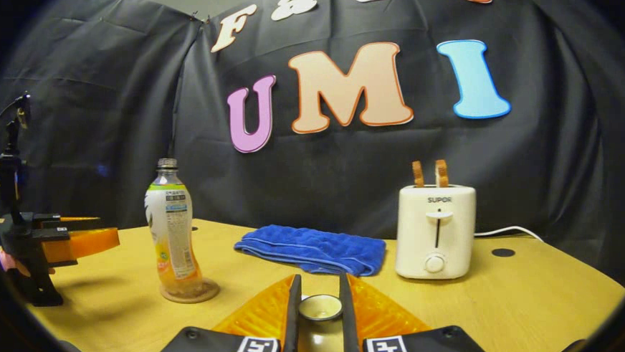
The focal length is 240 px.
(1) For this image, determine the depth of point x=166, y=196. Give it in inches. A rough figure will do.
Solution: 10
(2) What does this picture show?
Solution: A gripper with orange fingers faces a wooden-topped table holding a bottle, a folded blue cloth and a white toaster, with colourful letters on a black curtain behind.
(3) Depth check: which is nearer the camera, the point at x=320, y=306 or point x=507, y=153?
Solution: point at x=320, y=306
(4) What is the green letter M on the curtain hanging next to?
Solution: The M is peach-orange, not green; it hangs next to a purple U.
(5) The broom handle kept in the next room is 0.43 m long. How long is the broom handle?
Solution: 0.43 m
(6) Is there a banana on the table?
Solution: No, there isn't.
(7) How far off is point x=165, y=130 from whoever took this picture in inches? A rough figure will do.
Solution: 41
